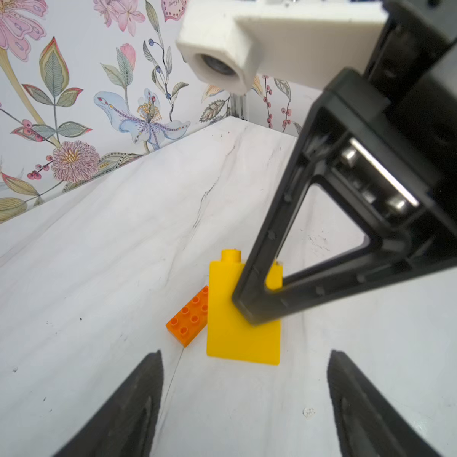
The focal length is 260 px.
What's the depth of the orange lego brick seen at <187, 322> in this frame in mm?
285 millimeters
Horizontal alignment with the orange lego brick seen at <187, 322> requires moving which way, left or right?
left
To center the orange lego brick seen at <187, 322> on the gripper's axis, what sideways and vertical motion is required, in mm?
left 65 millimeters / down 133 millimeters
